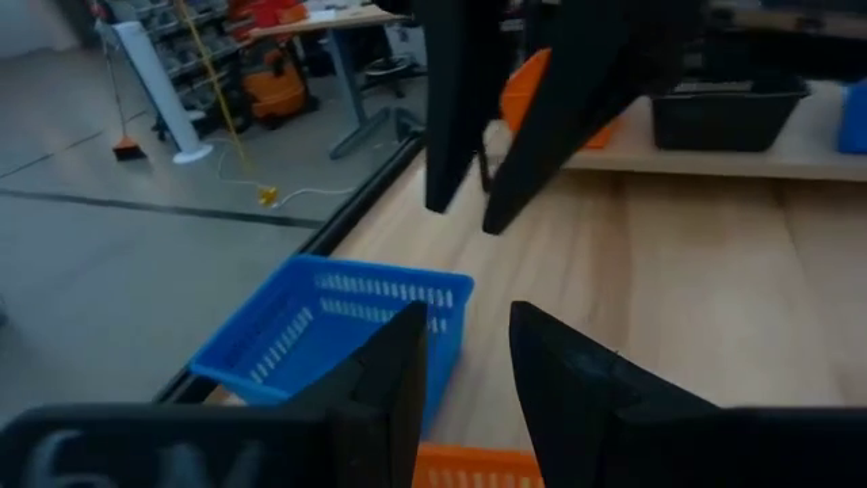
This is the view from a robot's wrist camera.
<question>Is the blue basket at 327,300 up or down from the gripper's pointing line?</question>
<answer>down</answer>
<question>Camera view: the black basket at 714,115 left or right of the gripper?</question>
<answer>right</answer>
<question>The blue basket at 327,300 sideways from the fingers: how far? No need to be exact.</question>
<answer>10cm left</answer>
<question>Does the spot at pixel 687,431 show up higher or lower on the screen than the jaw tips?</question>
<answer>lower</answer>
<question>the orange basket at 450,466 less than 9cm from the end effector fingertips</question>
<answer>no</answer>
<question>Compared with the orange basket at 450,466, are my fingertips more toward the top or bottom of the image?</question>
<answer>top</answer>
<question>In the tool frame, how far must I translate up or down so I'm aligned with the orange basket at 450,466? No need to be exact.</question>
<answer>10cm down</answer>
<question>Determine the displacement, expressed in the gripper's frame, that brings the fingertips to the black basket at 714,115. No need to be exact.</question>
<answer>22cm right, 4cm up and 28cm forward</answer>
